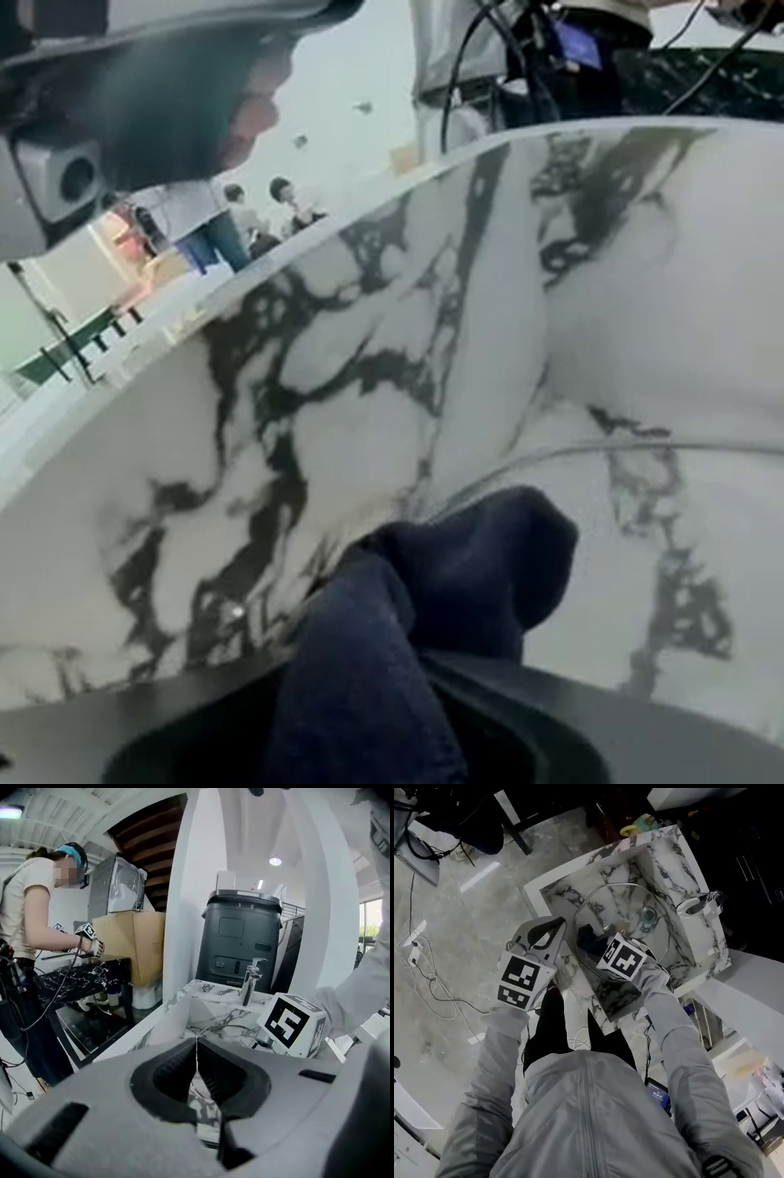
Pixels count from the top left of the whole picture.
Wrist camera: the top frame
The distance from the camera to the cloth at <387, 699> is 0.06 meters.
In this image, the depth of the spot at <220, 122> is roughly 0.12 meters.
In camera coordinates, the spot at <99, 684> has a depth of 0.07 meters.
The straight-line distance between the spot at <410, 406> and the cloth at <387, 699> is 0.10 meters.
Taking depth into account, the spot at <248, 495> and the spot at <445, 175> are 0.13 meters apart.
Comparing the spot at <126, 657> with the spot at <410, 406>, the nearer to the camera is the spot at <126, 657>.
